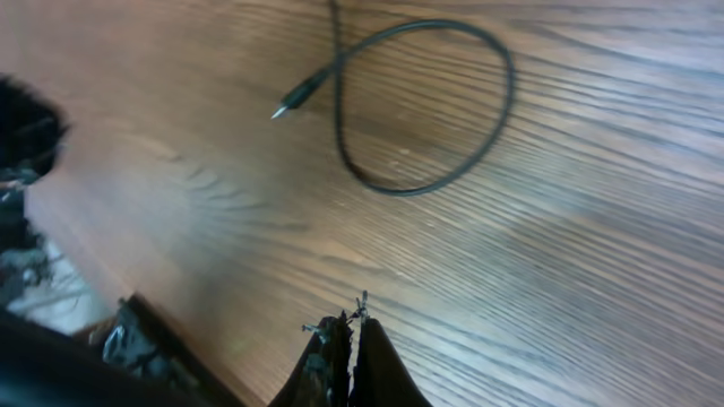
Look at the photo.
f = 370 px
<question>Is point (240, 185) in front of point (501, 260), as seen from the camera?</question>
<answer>No</answer>
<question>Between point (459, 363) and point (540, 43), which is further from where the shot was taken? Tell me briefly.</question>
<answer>Point (459, 363), by depth.</answer>
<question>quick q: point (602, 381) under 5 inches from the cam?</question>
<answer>No</answer>
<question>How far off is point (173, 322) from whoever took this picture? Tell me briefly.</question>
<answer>I'd say 16.4 inches.</answer>
